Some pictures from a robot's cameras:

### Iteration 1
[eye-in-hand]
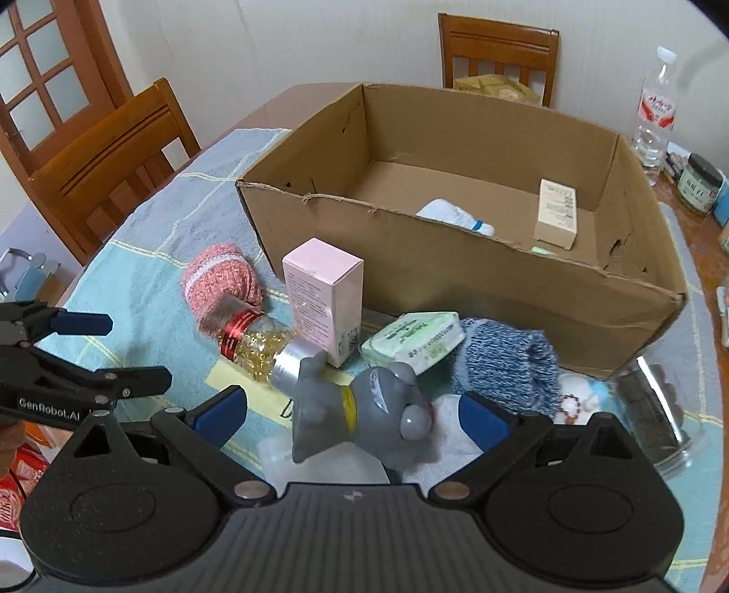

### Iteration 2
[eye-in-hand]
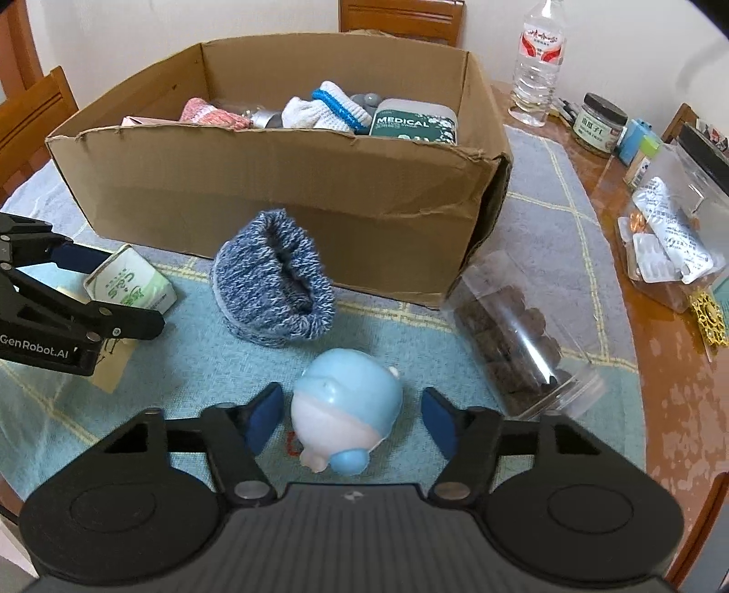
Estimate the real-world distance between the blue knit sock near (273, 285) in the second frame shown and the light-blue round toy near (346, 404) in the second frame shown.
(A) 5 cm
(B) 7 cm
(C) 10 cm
A
